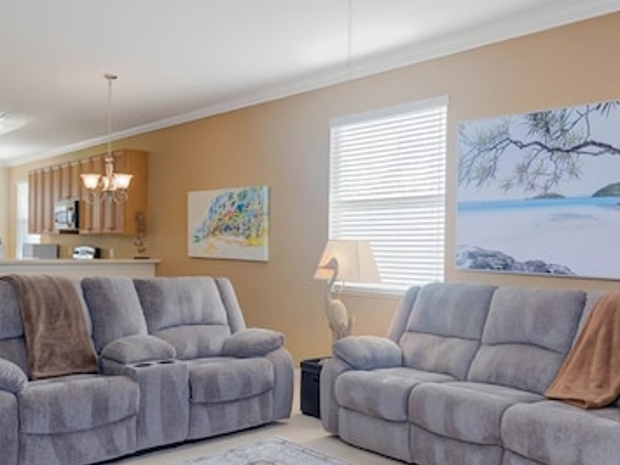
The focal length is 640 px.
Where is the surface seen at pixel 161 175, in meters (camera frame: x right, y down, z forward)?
(-1.81, -0.70, 8.10)

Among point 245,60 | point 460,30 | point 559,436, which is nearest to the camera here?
point 559,436

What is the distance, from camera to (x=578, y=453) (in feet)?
8.83

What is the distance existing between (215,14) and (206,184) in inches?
126

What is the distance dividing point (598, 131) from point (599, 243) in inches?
26.4

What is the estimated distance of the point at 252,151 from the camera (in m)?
6.58

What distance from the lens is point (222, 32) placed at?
181 inches

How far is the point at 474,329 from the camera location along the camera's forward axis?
12.8ft

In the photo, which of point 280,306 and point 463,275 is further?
point 280,306

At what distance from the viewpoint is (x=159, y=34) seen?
468cm

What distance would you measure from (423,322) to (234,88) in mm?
3224

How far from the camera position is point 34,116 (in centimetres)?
790

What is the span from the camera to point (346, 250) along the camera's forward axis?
14.5 feet

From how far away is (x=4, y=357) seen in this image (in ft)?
12.7

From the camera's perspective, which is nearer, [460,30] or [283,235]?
[460,30]

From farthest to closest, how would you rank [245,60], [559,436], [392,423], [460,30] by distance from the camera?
[245,60]
[460,30]
[392,423]
[559,436]

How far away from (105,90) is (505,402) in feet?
16.4

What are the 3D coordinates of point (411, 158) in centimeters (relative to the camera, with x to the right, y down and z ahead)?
(80, -58, 496)

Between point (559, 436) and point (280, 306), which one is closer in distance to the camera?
point (559, 436)

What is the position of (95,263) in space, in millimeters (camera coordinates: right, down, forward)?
(-2330, 335, 7275)

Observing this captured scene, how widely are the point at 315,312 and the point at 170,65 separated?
2465 mm

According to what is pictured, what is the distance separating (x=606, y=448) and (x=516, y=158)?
2081mm

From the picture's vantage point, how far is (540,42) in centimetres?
406
